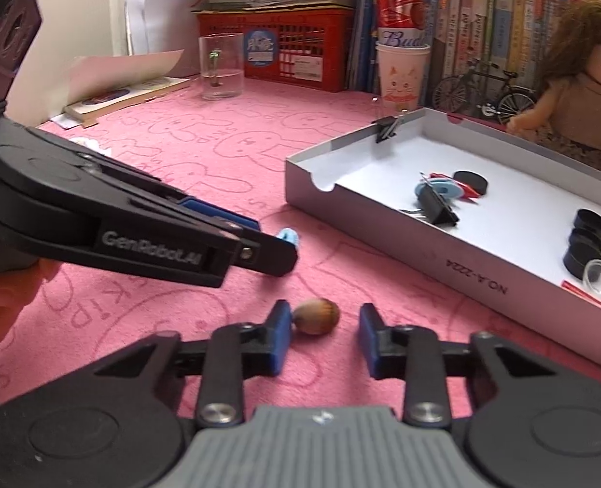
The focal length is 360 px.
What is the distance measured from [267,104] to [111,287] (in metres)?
0.385

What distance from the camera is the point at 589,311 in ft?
0.440

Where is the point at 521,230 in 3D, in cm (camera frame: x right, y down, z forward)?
(16.9, -0.8, 24.0)

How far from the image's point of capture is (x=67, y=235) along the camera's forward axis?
0.084m

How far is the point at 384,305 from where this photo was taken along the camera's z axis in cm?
18.8

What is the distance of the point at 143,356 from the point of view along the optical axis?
8.1 centimetres

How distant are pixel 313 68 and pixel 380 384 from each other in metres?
0.565

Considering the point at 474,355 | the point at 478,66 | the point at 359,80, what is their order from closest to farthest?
the point at 474,355 → the point at 478,66 → the point at 359,80

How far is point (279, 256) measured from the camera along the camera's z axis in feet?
0.588

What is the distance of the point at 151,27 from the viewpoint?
0.617 meters

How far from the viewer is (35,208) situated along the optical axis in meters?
0.075

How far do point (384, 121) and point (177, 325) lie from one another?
263 millimetres

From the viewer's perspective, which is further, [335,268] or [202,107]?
[202,107]

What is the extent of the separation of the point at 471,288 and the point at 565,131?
12.40 inches

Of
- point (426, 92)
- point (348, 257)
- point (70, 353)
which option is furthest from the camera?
point (426, 92)

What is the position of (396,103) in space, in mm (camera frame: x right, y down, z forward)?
(138, -205, 485)

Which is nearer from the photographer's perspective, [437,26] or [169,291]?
[169,291]

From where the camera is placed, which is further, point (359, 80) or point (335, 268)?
point (359, 80)

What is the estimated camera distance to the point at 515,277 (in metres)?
0.160

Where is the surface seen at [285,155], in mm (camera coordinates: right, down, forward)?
(-15, -86, 345)

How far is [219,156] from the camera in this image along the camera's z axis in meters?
0.343

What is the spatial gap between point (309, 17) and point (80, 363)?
595mm

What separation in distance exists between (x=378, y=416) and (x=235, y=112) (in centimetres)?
47.0
